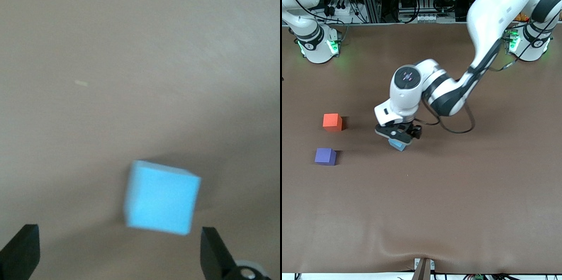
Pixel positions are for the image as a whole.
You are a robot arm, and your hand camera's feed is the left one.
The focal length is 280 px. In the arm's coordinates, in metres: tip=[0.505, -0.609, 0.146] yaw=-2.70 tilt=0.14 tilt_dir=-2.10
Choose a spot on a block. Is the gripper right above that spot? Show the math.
Block: pixel (163, 196)
Spot straight below the gripper: (114, 191)
Offset right in the picture: about 0.048 m
Offset up in the picture: about 0.003 m
Picture right, in the arm's axes = (cos(yaw), sin(yaw)) = (cos(-2.70), sin(-2.70)) = (-0.904, -0.427)
Picture up, in the arm's axes = (-sin(yaw), cos(yaw)) = (0.427, -0.904)
Move = offset right * picture right + offset up * picture up = 0.048 * (-0.904, -0.427) + 0.003 * (0.427, -0.904) = (-0.042, -0.023) m
Target = tip + move = (0.505, -0.609) + (-0.042, -0.023) = (0.463, -0.632) m
Distance to move = sqrt((-0.042)^2 + (-0.023)^2) = 0.048 m
Lined up (within 0.02 m)? 0.048 >= 0.02, so no
